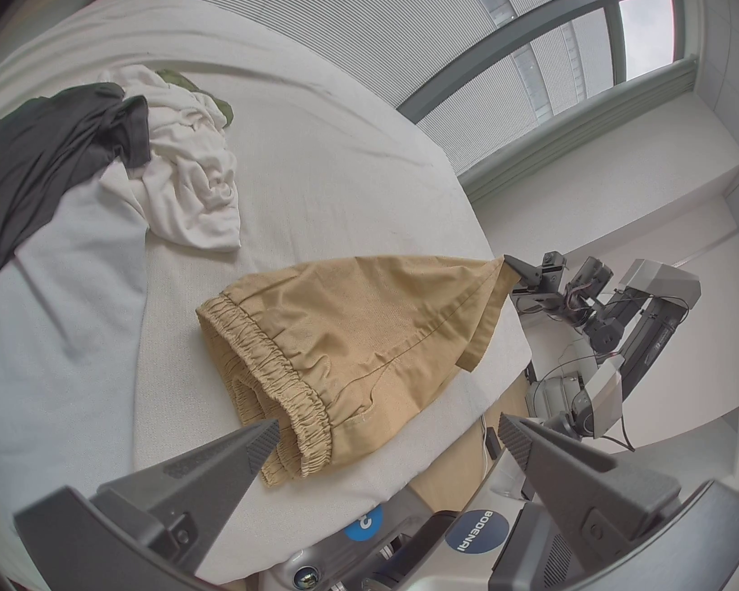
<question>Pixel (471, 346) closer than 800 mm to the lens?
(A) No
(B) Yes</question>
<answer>B</answer>
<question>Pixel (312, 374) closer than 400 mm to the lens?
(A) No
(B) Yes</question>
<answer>B</answer>
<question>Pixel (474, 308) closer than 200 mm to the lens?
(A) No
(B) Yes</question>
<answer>A</answer>
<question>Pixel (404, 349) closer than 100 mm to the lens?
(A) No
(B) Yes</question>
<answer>A</answer>
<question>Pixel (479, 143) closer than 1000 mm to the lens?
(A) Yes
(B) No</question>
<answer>B</answer>
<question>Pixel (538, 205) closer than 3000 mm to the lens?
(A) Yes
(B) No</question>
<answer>A</answer>
